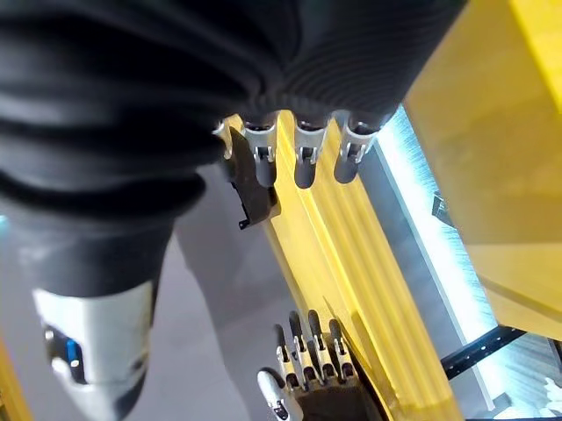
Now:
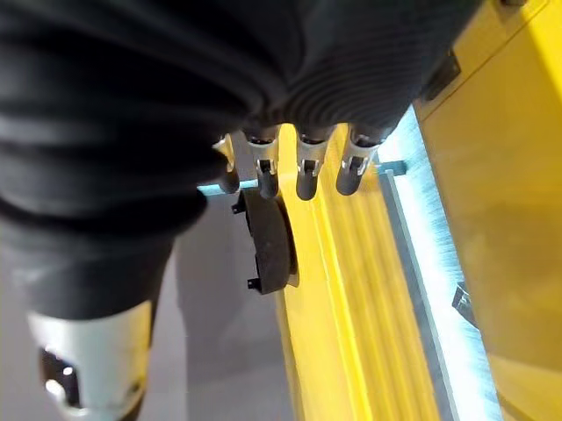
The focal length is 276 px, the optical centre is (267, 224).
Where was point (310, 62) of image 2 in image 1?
on the gripper
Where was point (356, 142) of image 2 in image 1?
on the gripper
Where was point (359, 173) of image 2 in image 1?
moved
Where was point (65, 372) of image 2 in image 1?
on the gripper
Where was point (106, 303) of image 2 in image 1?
on the gripper
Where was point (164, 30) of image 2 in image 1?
on the gripper
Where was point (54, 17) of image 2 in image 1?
on the gripper
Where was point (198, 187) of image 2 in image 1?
on the gripper
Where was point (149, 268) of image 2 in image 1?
on the gripper
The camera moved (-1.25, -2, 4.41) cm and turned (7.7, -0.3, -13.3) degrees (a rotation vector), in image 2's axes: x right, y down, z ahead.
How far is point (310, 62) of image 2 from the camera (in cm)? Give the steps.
In image 1: it moves with the camera, so can't triangulate
Estimated depth ~ 6.9 cm
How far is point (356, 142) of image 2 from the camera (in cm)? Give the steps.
In image 1: it moves with the camera, so can't triangulate
Estimated depth ~ 11.7 cm
